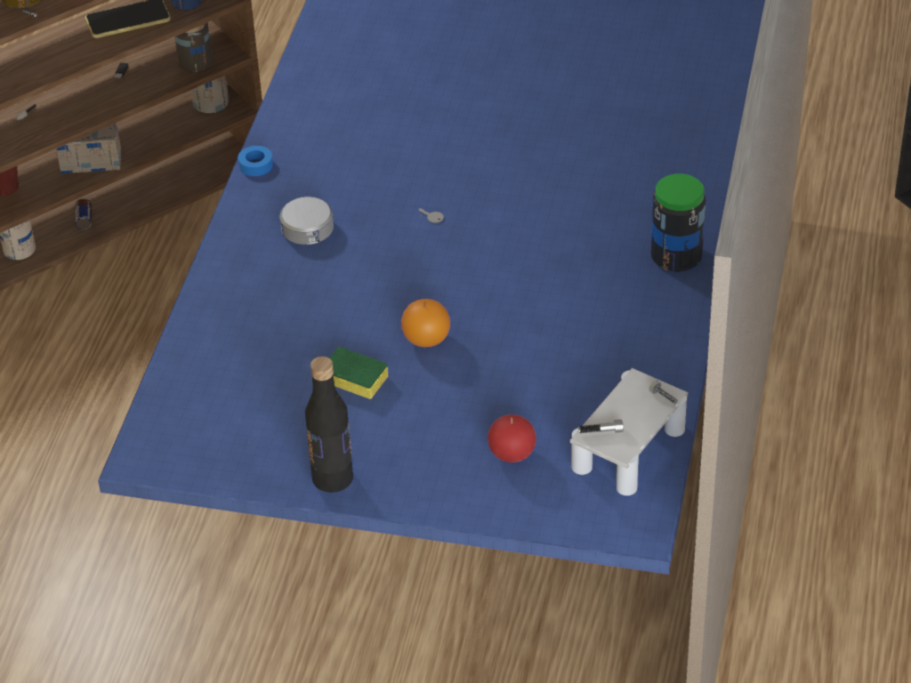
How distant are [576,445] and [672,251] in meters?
0.451

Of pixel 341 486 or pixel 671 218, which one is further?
pixel 671 218

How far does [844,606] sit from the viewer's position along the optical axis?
13.123 ft

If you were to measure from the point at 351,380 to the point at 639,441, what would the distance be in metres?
0.454

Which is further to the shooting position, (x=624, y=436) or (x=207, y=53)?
(x=207, y=53)

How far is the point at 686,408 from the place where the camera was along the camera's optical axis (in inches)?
134.91

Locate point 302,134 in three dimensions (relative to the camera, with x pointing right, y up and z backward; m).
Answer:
(-0.258, 0.350, -3.912)

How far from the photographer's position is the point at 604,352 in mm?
3516

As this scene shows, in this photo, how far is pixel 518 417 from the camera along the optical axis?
10.954ft

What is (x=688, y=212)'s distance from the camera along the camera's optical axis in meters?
3.552

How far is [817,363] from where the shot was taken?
4.426 m

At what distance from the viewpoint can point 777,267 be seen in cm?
432.2

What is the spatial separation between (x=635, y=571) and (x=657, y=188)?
32.07 inches

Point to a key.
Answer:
[432, 216]

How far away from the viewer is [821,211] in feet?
15.551

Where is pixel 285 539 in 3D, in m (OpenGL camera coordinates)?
(-0.306, -0.355, -4.147)

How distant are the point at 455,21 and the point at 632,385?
1.022 m

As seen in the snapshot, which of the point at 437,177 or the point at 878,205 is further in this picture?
the point at 878,205
